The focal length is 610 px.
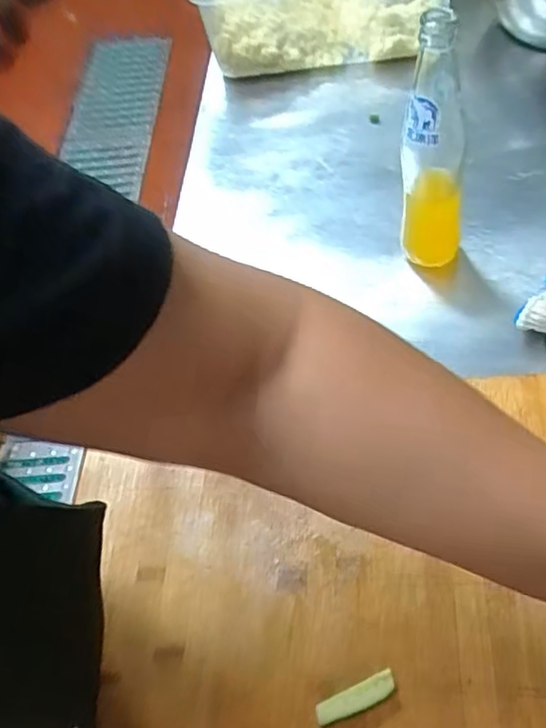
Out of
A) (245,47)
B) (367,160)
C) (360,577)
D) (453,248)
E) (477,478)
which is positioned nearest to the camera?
(477,478)

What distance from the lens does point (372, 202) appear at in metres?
0.658

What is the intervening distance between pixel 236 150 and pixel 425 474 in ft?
1.922

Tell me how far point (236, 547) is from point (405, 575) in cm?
12.2

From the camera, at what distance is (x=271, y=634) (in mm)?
395

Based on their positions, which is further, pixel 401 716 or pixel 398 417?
pixel 401 716

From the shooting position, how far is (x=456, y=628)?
36.3cm

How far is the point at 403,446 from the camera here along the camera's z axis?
24.6 centimetres

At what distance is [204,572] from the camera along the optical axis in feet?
1.405

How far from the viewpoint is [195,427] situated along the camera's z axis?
0.846ft

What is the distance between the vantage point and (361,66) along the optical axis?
0.812 meters

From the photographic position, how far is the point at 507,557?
0.242 metres

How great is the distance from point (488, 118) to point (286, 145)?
11.00 inches

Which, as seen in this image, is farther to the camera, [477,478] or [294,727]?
[294,727]

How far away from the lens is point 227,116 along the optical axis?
0.790 metres

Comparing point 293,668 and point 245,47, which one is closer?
point 293,668

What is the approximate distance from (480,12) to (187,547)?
0.825 m

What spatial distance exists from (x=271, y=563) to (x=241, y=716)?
0.098 metres

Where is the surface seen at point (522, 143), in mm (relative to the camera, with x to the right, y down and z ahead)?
(333, -288, 807)

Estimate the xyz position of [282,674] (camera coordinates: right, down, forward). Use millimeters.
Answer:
(6, 203, 379)

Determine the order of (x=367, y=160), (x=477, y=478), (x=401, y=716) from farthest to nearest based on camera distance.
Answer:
(x=367, y=160) > (x=401, y=716) > (x=477, y=478)

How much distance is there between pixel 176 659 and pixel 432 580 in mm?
176

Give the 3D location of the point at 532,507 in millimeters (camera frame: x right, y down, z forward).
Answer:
(105, 58, 229)
